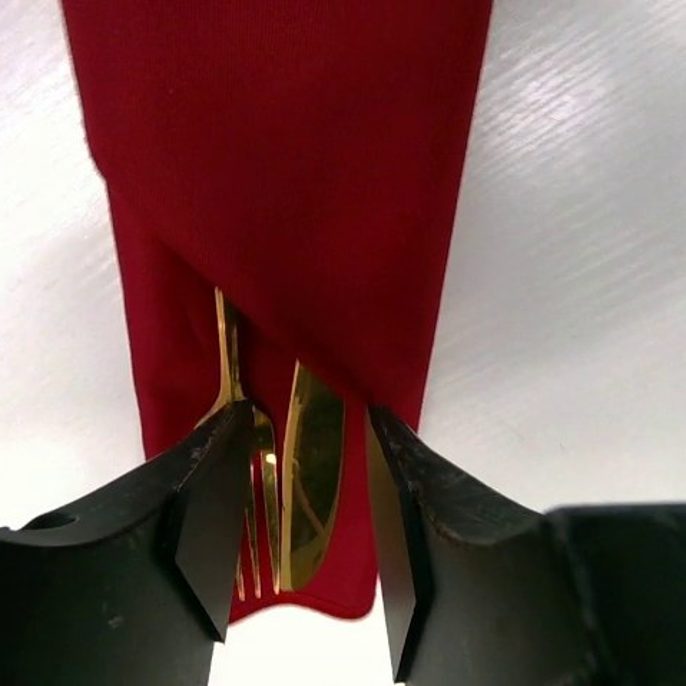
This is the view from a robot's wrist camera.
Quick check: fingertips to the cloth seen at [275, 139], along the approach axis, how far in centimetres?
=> 3.6 centimeters along the approach axis.
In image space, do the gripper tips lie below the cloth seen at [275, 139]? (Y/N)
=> Y.
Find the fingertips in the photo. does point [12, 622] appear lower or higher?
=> Point [12, 622] is lower in the photo.
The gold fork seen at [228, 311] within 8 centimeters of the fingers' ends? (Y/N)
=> Y
